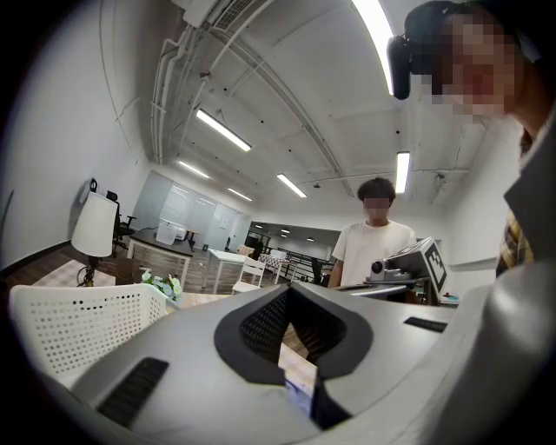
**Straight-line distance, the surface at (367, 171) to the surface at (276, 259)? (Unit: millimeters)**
3404 mm.

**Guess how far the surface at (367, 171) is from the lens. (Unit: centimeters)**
262.7 cm.

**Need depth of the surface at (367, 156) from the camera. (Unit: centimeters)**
224.9 cm.

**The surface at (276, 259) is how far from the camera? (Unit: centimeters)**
383.8 cm.

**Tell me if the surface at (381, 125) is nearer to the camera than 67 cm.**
No.

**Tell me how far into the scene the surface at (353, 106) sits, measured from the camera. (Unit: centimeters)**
143.9 cm.

